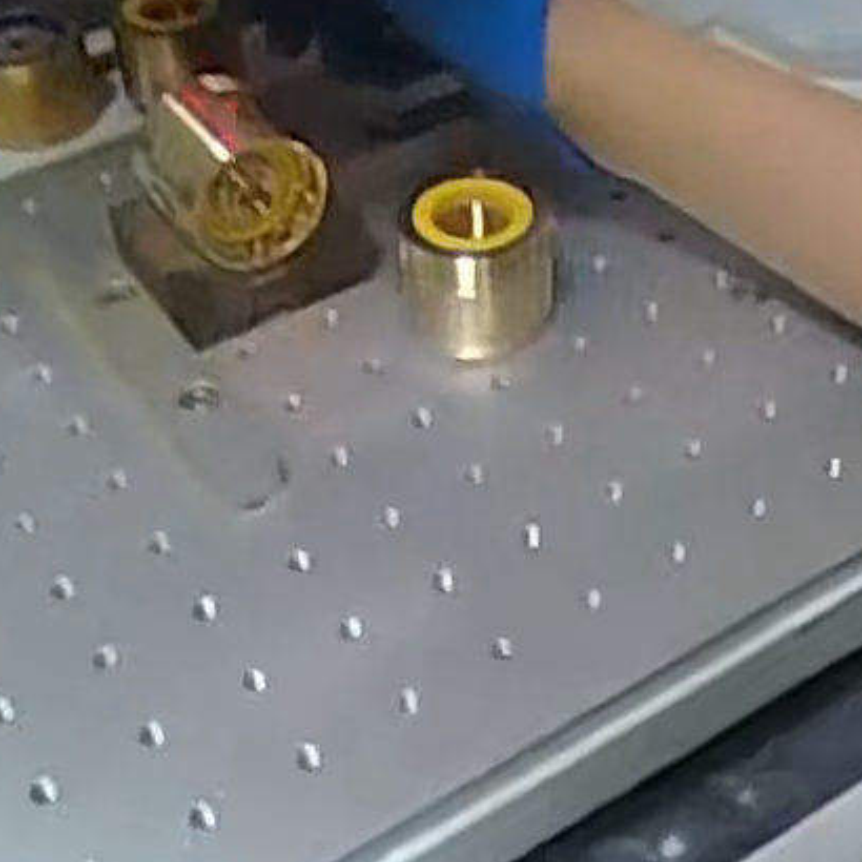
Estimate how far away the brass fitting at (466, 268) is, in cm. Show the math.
Edges: (476, 172), (476, 363)
Real span ≈ 5.2 cm
Span in the image = 363 - 172 = 191 px
Focal length ≈ 1580 px
Distance from the camera = focal length × real span / span in the image = 1580 × 5.2 / 191 = 43.0 cm
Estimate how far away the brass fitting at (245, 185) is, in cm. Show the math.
Edges: (152, 105), (309, 242)
Real span ≈ 5.7 cm
Span in the image = √((309 - 152)² + (242 - 105)²) = 208 px
Distance from the camera = focal length × real span / span in the image = 1580 × 5.7 / 208 = 43.3 cm
